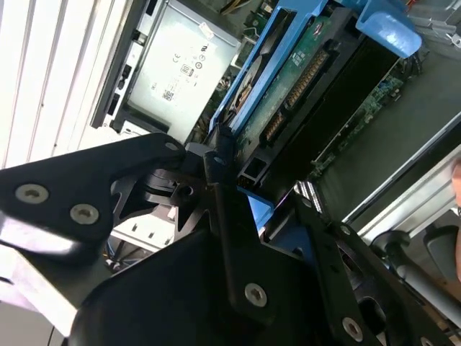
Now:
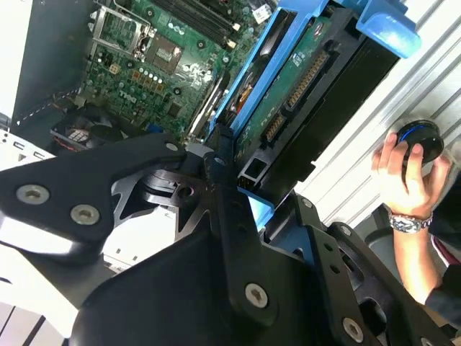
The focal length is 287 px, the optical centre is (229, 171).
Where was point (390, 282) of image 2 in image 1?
on the gripper
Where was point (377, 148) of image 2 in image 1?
[458, 157]
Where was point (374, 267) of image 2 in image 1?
on the gripper
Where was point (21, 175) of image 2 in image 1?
on the gripper
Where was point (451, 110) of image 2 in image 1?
out of view
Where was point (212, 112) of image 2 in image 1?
hidden
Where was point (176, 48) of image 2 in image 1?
hidden
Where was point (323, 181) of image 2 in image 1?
hidden
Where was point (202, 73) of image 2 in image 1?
hidden
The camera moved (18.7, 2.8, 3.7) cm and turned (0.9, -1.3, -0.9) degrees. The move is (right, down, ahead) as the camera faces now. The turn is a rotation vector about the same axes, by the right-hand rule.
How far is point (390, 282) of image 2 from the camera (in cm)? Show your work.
Same point in image 1: it moves with the camera, so can't triangulate
Depth ≈ 9.5 cm
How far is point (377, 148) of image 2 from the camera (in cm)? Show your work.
Same point in image 1: (458, 157)
Lens distortion: too large to triangulate
Depth ≈ 47.0 cm
